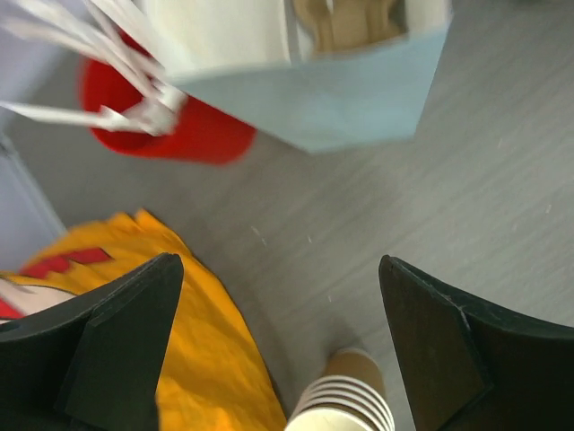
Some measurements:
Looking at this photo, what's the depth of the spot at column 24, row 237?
Depth: 52.8 centimeters.

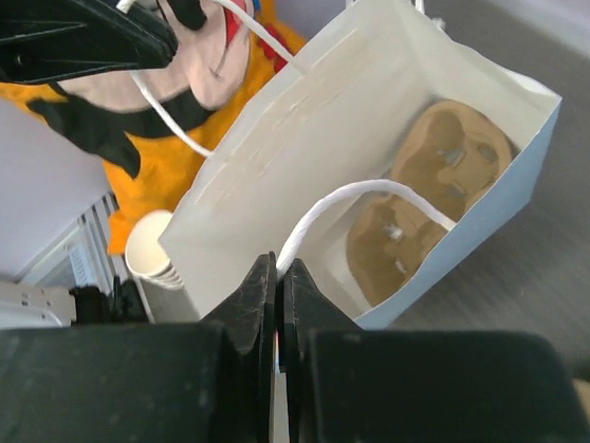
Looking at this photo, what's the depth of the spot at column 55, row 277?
Depth: 80.5 centimeters.

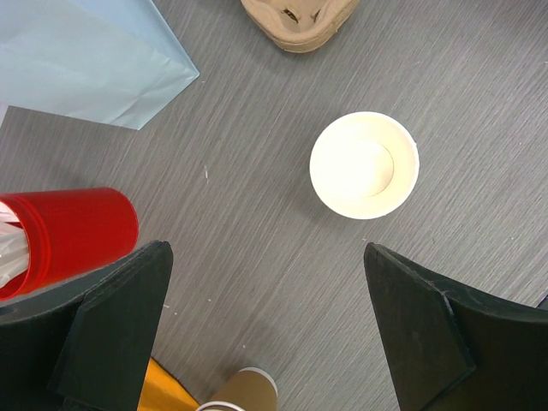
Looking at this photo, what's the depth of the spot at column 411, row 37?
Depth: 34.1 centimeters.

